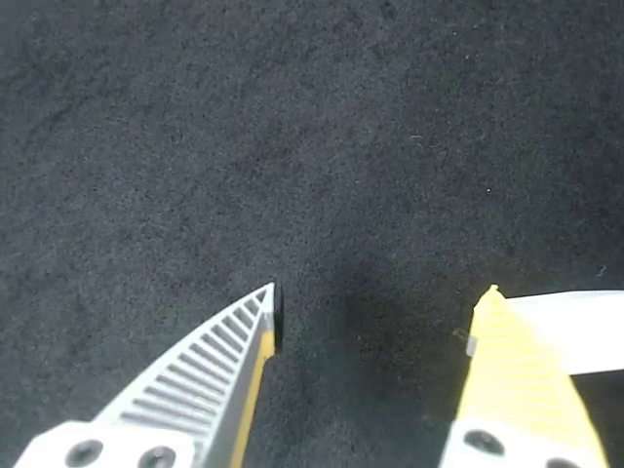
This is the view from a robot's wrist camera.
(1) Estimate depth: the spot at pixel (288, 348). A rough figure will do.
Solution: 15 centimetres
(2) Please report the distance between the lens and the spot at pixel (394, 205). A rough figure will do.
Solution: 15 centimetres
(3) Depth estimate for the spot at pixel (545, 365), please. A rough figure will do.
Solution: 9 centimetres
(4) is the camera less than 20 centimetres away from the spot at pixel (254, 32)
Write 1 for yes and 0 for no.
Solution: 1
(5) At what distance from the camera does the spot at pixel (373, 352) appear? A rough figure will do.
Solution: 15 centimetres
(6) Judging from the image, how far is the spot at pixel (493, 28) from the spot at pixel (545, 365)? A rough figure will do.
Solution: 12 centimetres
